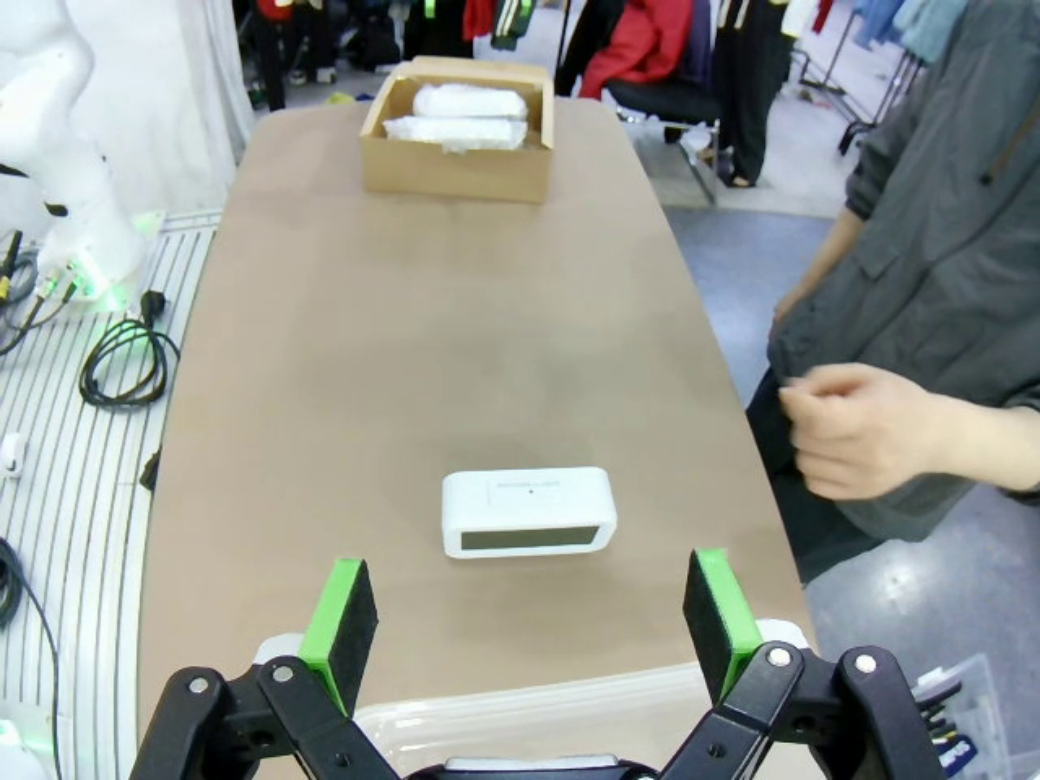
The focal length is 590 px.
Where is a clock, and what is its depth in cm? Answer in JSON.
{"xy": [530, 514], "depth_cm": 44.0}
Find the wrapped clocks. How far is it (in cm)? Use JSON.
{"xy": [468, 112], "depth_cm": 74.1}
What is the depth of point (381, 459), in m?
0.53
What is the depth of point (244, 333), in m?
0.60
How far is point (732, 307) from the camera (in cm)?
200.9
